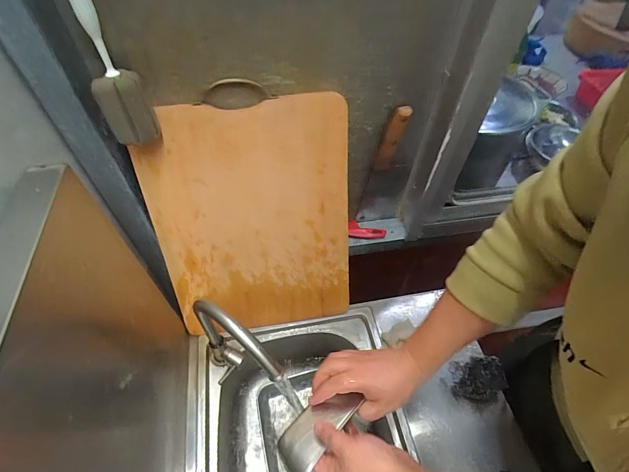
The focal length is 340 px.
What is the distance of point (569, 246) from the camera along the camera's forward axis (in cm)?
34.6

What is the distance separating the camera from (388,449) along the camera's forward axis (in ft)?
1.232

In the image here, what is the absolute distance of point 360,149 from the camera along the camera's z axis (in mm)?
600

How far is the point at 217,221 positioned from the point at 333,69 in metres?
0.285

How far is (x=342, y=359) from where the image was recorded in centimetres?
47.5

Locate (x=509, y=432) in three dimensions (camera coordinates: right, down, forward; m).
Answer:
(0.324, 0.325, 0.568)

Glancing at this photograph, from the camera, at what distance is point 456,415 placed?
1.948ft

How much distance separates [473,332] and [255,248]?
0.354 m

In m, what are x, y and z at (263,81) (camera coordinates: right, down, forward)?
(-0.069, -0.210, 0.466)

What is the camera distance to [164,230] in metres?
0.538

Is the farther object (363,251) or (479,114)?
(363,251)

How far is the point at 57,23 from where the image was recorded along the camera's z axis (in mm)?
353

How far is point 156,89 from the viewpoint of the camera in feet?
1.440

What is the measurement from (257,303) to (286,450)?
26.8 centimetres

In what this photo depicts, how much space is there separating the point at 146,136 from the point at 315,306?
419 mm

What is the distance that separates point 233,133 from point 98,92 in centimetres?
15.7

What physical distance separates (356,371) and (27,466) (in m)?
0.455

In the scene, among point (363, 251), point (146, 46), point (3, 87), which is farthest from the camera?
point (363, 251)

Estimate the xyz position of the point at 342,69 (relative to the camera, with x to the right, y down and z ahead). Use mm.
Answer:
(38, -232, 476)

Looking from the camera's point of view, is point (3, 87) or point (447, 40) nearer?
point (3, 87)

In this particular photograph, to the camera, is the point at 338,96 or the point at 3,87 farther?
the point at 338,96

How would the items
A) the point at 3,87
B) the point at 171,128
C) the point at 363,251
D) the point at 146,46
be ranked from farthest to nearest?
1. the point at 363,251
2. the point at 171,128
3. the point at 146,46
4. the point at 3,87

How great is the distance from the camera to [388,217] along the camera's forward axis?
2.505 ft
